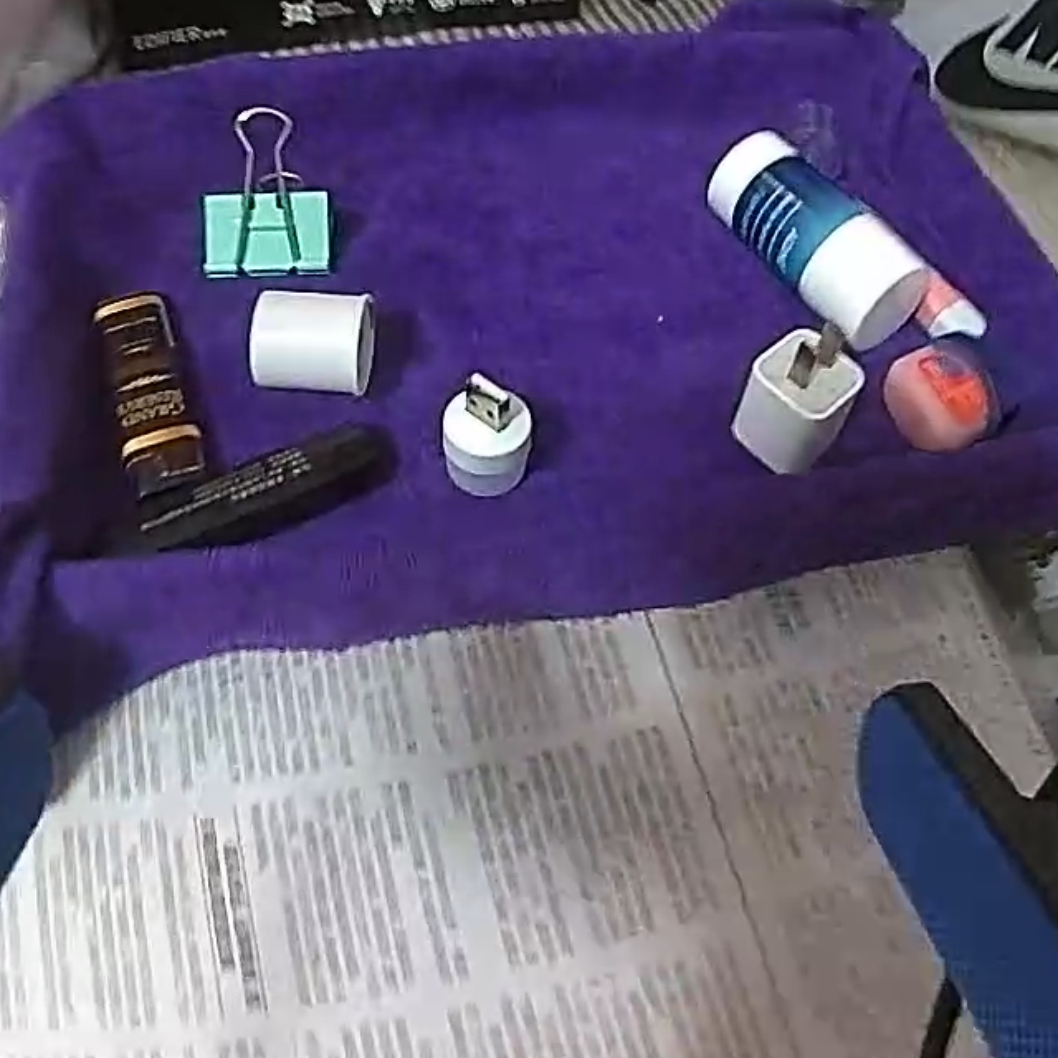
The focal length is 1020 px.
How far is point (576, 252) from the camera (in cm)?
33.7
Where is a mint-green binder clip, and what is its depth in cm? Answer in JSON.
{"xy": [275, 227], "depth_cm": 32.4}
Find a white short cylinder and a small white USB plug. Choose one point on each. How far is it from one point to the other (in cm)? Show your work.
White short cylinder: at (311, 343), depth: about 28.0 cm
Small white USB plug: at (485, 428), depth: about 26.3 cm
Offset across the image: about 5.3 cm
Depth offset = 28.0 - 26.3 = 1.7 cm
Straight-line distance = sqrt(offset across the image^2 + depth offset^2) = sqrt(5.3^2 + 1.7^2) = 5.6 cm
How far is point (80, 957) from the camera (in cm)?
20.0
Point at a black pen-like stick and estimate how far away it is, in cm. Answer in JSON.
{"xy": [275, 491], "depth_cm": 26.2}
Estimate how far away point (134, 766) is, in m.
0.232
